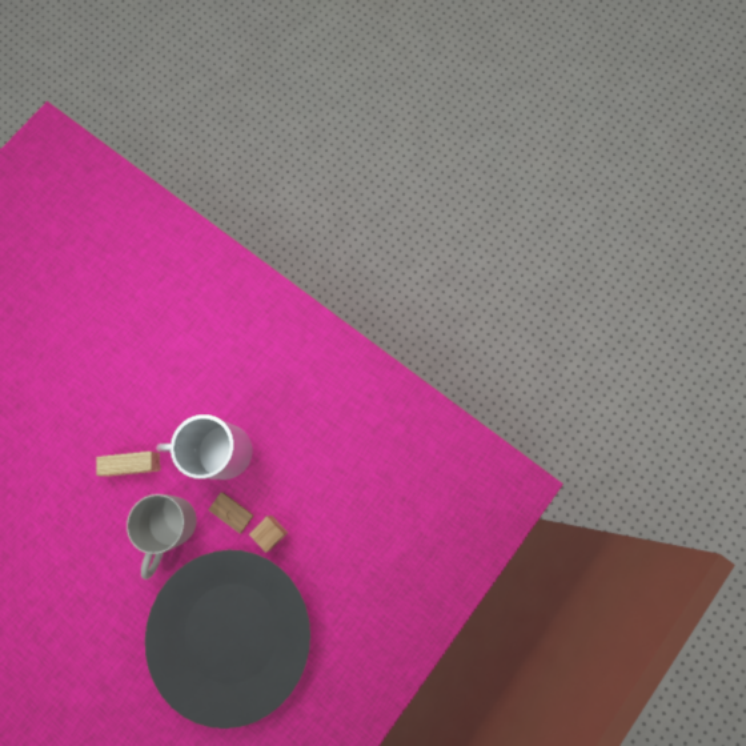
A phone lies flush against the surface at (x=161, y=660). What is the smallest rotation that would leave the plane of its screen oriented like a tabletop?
26 degrees
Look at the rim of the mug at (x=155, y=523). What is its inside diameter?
7.7 cm
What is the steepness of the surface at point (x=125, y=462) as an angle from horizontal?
0 degrees
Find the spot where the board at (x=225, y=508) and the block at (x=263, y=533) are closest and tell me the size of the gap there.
1.6 cm
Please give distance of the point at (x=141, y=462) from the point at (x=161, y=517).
8.9 cm
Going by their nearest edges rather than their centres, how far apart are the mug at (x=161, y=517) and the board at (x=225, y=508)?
2.1 cm
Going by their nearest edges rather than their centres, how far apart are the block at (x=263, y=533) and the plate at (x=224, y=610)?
0.9 cm
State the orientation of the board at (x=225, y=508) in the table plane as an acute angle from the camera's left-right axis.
35 degrees
